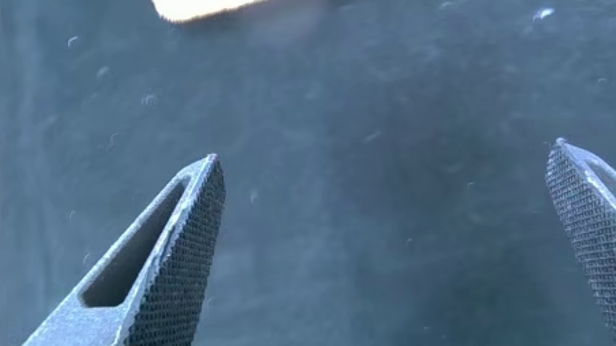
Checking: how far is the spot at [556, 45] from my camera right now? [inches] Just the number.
14.9

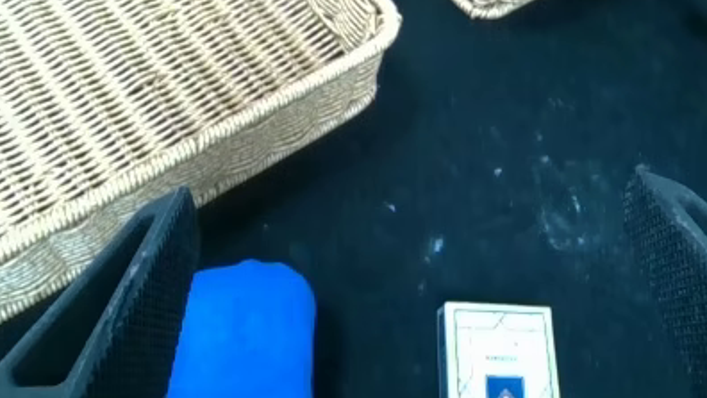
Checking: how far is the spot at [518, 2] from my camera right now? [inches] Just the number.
16.8

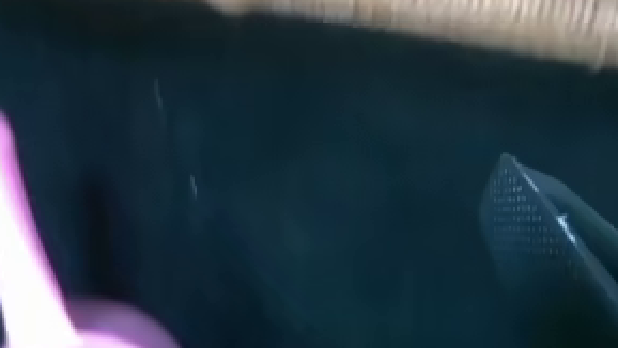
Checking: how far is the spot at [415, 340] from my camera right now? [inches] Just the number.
11.4

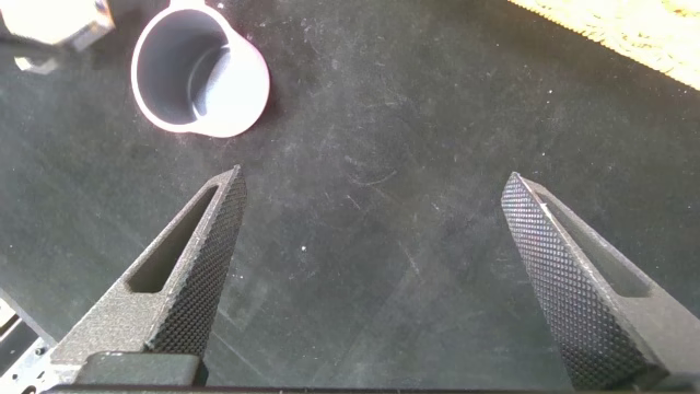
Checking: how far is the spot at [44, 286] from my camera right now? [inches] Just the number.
14.1

